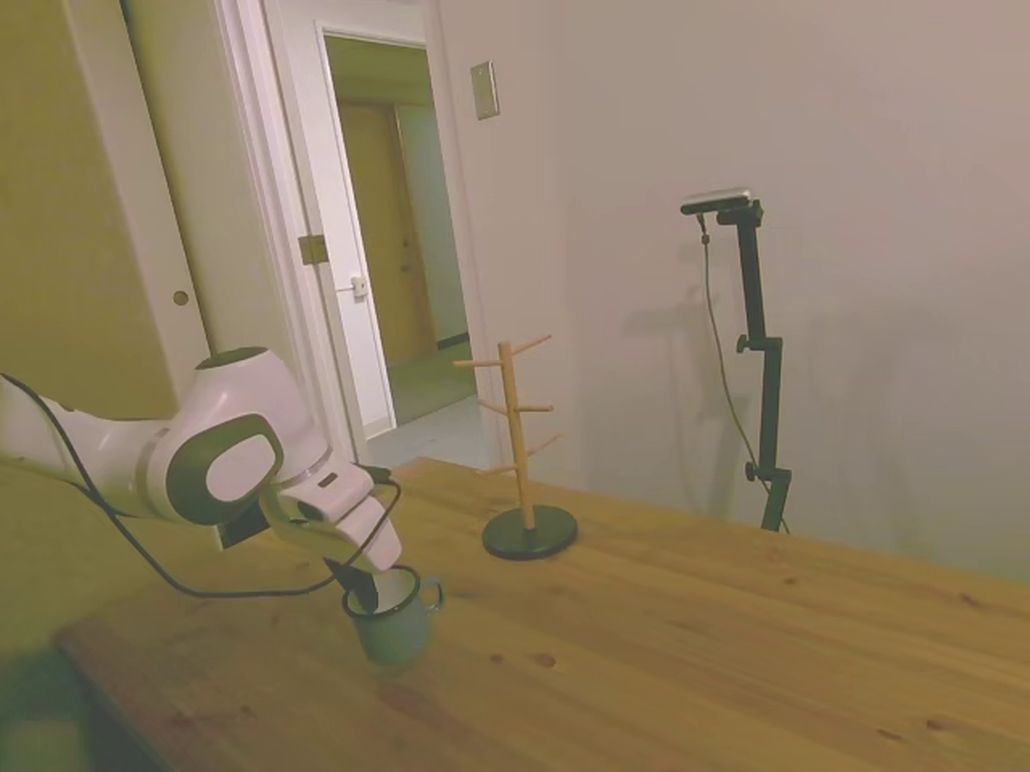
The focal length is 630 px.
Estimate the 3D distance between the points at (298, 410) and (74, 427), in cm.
19.0
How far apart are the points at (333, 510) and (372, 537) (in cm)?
5.1
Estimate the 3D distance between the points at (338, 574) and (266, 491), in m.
0.156
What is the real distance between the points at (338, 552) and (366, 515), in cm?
7.5
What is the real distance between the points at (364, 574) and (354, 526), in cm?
13.2
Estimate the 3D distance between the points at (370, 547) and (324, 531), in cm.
7.5
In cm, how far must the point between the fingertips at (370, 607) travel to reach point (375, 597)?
1.7
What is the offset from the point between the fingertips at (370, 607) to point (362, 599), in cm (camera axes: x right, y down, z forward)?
-0.4, -1.8, -2.4
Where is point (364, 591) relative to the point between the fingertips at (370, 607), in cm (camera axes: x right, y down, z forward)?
-0.2, -2.8, -2.5
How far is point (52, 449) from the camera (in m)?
0.547
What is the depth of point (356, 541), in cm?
62.8
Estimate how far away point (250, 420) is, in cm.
58.0
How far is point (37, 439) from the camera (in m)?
0.535
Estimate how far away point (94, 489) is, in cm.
58.5
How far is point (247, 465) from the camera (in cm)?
56.8
